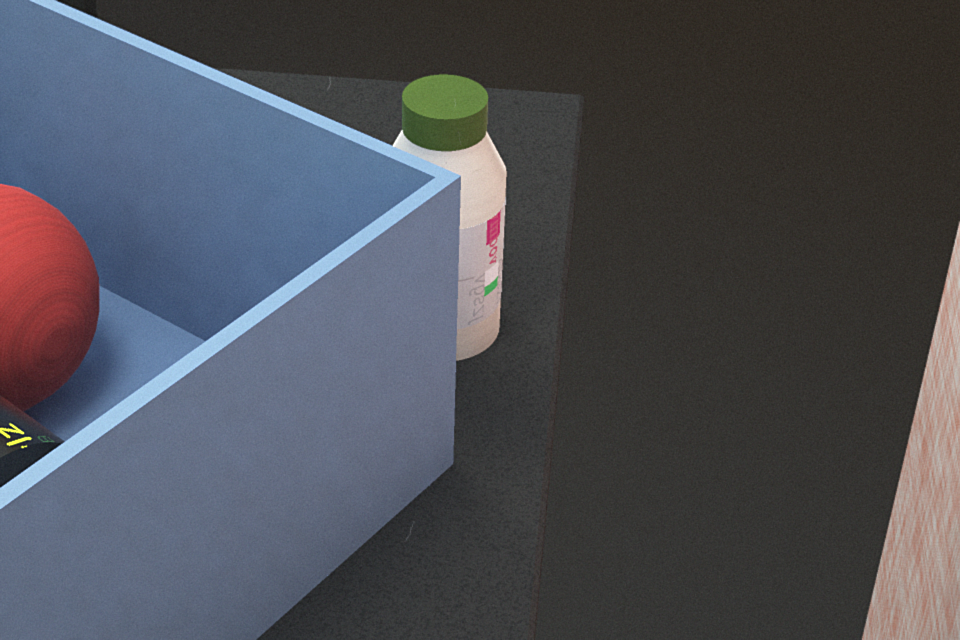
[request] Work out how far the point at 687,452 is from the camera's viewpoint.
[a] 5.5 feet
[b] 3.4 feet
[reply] [a] 5.5 feet
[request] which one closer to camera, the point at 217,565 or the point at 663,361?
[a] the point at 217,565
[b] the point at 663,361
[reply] [a] the point at 217,565
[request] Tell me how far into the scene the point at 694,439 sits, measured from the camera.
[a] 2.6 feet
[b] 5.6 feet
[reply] [b] 5.6 feet
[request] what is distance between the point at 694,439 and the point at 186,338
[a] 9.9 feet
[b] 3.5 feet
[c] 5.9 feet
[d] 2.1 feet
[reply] [b] 3.5 feet
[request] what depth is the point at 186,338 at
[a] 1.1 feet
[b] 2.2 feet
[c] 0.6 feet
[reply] [b] 2.2 feet
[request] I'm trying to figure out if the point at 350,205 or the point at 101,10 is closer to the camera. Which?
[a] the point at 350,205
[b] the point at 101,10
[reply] [a] the point at 350,205
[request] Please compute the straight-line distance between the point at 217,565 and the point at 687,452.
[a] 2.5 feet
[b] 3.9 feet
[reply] [b] 3.9 feet
